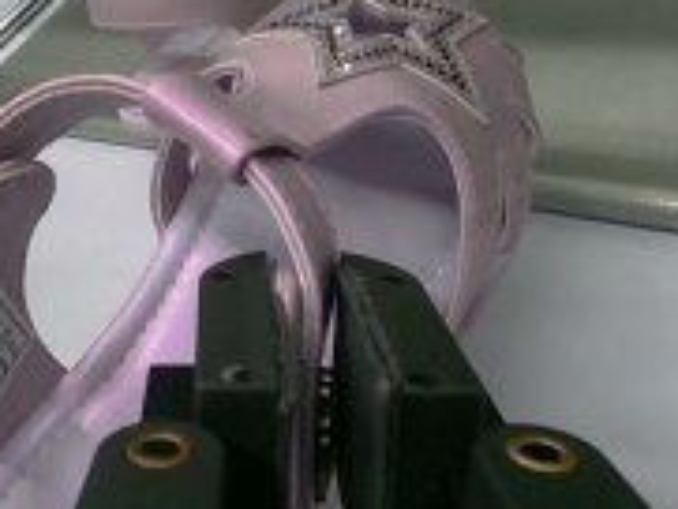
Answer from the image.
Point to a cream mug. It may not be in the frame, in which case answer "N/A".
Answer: N/A
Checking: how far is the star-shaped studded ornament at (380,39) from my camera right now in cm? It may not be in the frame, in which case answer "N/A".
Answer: The camera is 15.4 centimetres from the star-shaped studded ornament at (380,39).
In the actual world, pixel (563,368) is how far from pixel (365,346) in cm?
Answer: They're about 12.6 centimetres apart.
